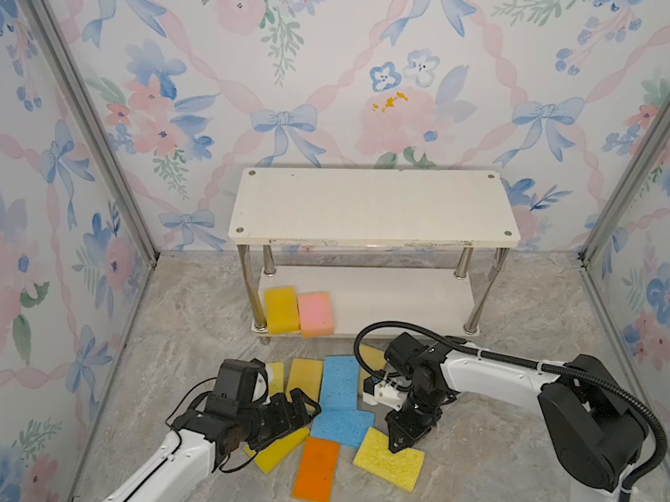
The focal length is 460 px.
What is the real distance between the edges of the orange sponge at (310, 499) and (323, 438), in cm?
11.4
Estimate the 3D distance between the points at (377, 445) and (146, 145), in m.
0.814
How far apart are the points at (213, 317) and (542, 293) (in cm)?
81.9
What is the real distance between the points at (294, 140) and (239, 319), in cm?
43.3
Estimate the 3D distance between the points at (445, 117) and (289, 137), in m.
0.341
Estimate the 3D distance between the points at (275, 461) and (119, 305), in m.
0.565
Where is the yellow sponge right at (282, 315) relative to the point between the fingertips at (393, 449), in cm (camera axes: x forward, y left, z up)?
10.7, 22.8, 25.4
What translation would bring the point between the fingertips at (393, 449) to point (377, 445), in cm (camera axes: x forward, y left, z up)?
-0.6, 3.2, 0.9
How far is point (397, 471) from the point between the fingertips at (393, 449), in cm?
4.4
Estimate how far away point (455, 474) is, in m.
0.869
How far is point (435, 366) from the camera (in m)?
0.685
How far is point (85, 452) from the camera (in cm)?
93.7
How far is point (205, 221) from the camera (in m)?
1.182
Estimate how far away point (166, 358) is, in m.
1.027
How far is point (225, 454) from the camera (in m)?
0.628
